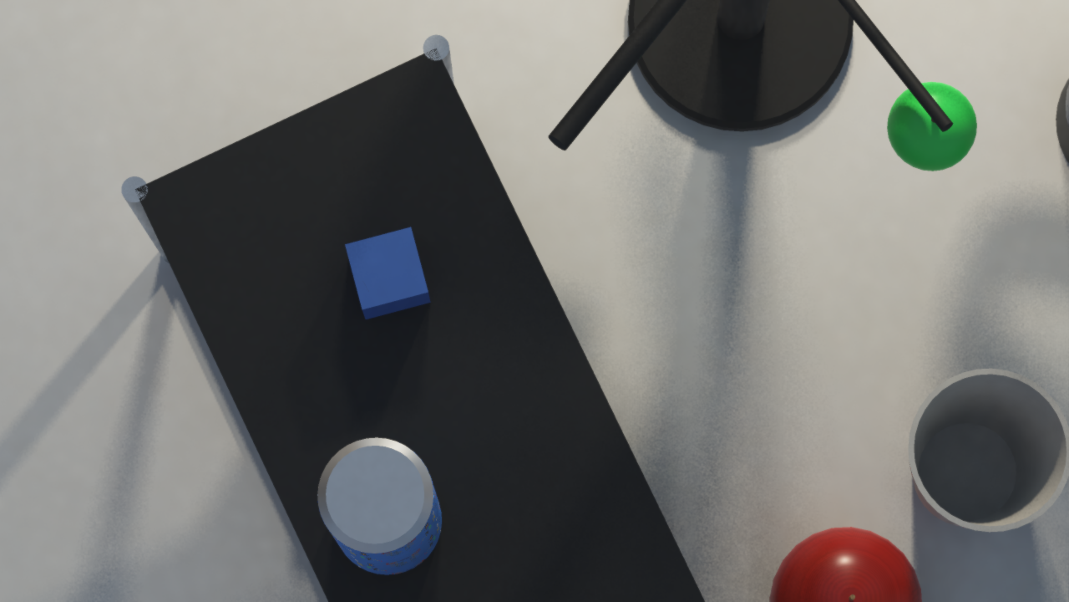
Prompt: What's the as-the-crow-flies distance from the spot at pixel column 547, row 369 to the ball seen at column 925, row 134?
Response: approx. 0.23 meters

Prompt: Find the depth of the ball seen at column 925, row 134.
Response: approx. 1.76 meters

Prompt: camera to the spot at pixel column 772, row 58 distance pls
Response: approx. 2.04 meters

